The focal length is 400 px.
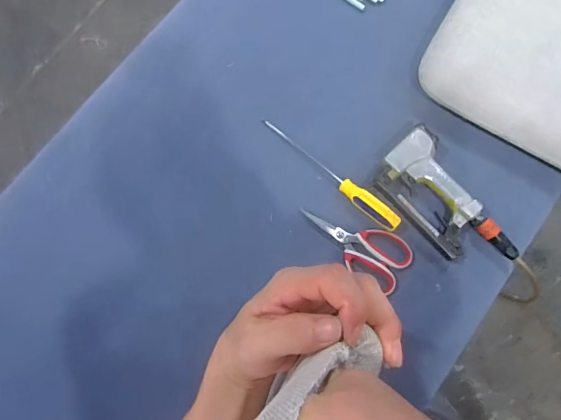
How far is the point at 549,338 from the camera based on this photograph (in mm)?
1297

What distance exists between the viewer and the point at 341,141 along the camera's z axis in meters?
0.699

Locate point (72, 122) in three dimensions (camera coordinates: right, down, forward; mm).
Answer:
(-377, -158, 732)

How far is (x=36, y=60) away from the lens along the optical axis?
1622mm

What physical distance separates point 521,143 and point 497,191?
0.087 metres

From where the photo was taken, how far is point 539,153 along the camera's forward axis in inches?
25.64

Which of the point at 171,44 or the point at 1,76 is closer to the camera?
the point at 171,44

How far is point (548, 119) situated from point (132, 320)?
0.736m

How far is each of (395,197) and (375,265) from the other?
0.116m

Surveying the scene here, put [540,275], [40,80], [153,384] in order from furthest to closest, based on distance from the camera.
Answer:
[40,80] > [540,275] > [153,384]

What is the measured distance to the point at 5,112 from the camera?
151.4 centimetres

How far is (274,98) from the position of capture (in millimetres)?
721

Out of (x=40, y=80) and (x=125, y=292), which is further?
(x=40, y=80)

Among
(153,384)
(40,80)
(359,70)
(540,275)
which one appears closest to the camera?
(153,384)

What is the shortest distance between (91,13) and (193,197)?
139.7 centimetres

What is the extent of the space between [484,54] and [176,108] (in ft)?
1.724

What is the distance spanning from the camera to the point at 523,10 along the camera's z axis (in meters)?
0.686

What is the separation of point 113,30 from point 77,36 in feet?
0.564

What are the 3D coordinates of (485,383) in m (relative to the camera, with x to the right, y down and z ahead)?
(0.648, 0.547, 1.279)

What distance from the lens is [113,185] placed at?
0.673 metres

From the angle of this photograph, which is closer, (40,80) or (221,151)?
(221,151)

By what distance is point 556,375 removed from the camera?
1.267 metres

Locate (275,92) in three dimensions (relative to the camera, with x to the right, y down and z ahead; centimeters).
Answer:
(-0.9, -21.1, 72.4)
